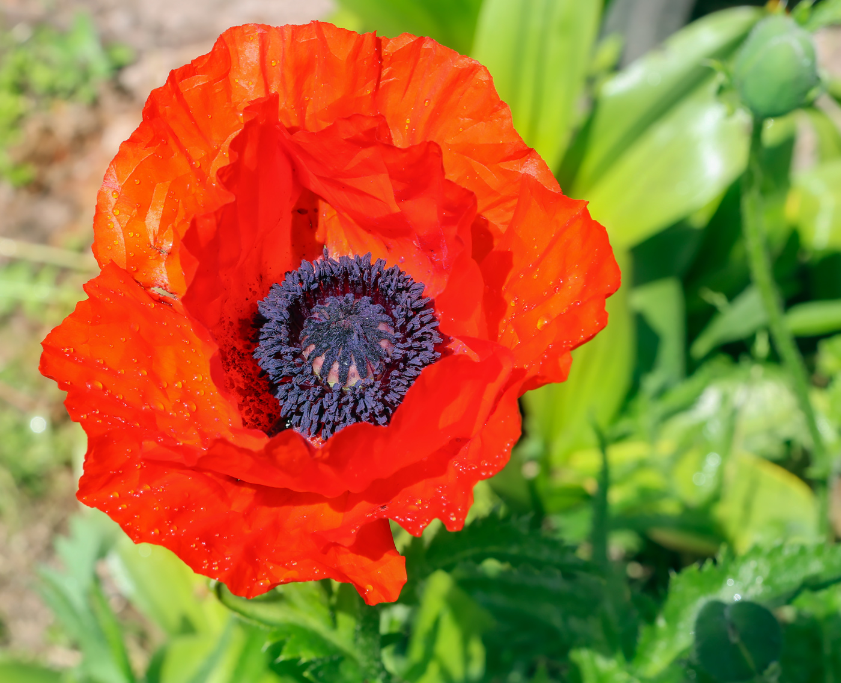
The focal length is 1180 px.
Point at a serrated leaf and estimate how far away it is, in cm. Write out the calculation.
Location: (494, 546)
Endpoints: (408, 554), (571, 546)
Size in the image = √((571 - 408)² + (554 - 546)²) = 163 px
True size ≈ 3.8 cm
Distance = focal length × true size / size in the image = 1180 × 3.8 / 163 = 27.5 cm
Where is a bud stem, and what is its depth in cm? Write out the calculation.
Location: (772, 292)
Endpoints: (755, 118), (826, 521)
Size in the image = √((826 - 755)² + (521 - 118)²) = 409 px
True size ≈ 11.0 cm
Distance = focal length × true size / size in the image = 1180 × 11.0 / 409 = 31.7 cm
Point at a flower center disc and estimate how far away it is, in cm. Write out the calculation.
Location: (345, 342)
Endpoints: (281, 415), (409, 277)
Size in the image = √((409 - 281)² + (415 - 277)²) = 188 px
True size ≈ 4.7 cm
Distance = focal length × true size / size in the image = 1180 × 4.7 / 188 = 29.5 cm
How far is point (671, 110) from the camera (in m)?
0.443
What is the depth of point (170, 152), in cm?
26.3
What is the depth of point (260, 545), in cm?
24.3
